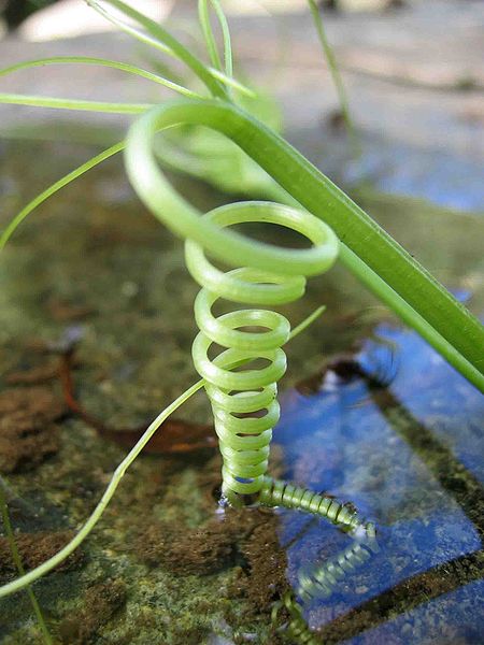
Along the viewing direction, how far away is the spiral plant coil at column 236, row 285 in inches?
5.7
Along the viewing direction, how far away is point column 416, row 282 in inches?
6.6
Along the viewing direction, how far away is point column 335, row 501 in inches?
7.1
